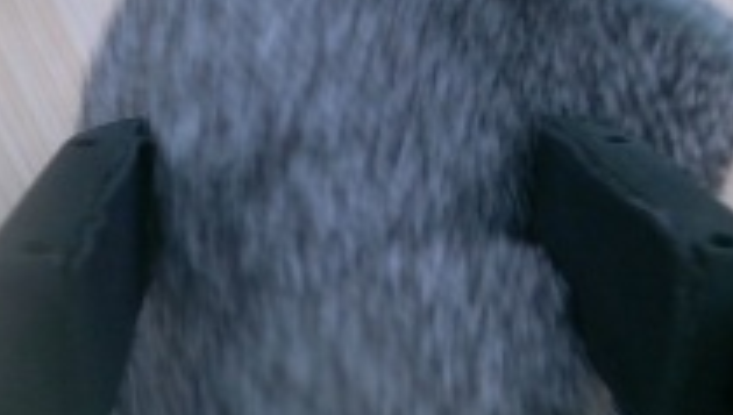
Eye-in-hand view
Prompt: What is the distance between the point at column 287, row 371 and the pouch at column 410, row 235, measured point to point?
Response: Approximately 2.3 centimeters

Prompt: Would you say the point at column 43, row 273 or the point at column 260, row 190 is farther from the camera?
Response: The point at column 260, row 190

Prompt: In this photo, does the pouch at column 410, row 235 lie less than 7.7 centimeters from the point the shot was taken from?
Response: Nope

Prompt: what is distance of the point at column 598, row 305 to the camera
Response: Approximately 8.7 centimeters

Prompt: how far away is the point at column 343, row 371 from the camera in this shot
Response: Approximately 9.4 centimeters

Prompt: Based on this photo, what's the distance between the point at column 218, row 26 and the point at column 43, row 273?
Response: Approximately 5.1 centimeters

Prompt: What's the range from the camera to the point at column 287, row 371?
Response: Approximately 9.4 centimeters

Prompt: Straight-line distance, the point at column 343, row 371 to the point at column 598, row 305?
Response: Approximately 3.0 centimeters

